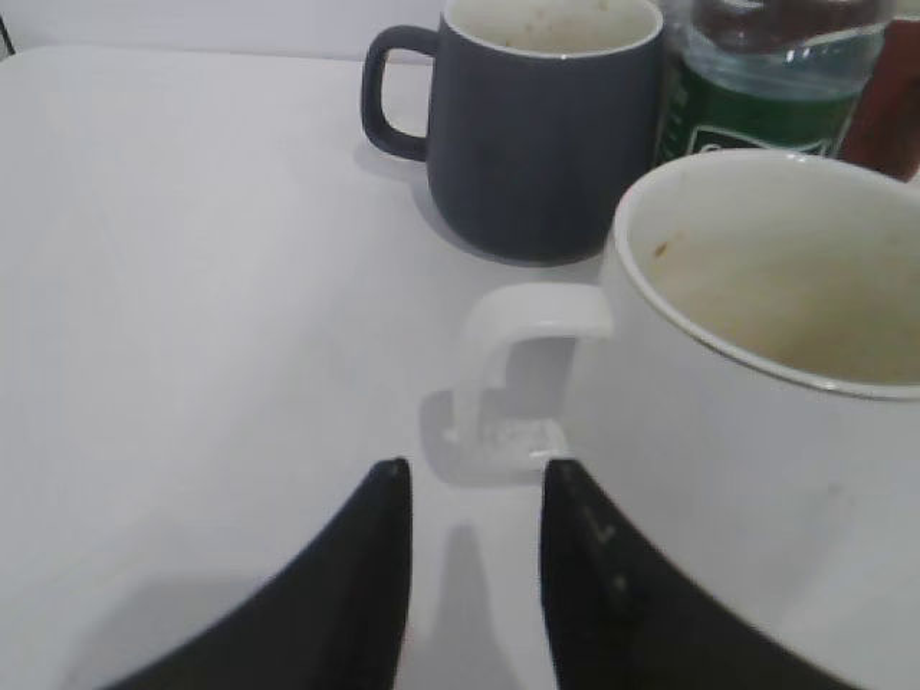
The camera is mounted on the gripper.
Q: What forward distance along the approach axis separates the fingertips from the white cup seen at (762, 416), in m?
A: 0.012
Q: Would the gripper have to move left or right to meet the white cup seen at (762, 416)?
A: right
